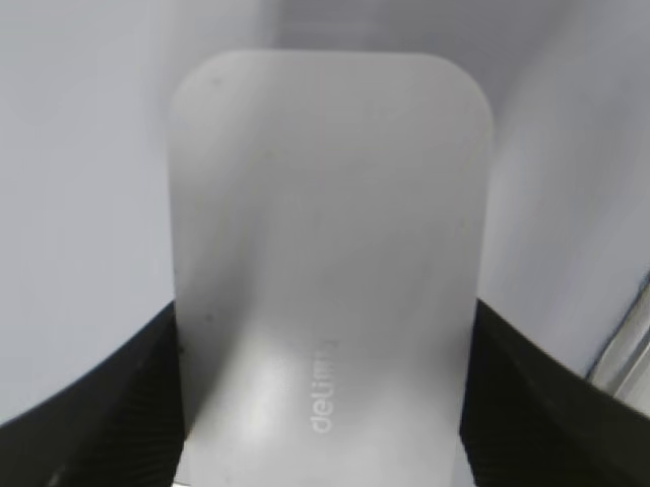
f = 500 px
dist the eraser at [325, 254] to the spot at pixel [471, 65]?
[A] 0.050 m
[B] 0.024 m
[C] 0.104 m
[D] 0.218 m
C

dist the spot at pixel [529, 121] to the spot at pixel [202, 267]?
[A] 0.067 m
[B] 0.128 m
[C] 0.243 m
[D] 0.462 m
B

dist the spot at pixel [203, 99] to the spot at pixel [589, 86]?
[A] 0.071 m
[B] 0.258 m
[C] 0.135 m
C

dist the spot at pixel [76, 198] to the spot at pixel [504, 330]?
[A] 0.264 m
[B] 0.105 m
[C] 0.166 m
C

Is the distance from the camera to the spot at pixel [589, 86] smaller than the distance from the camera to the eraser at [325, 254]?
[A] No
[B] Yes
A

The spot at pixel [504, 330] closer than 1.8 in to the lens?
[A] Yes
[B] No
B

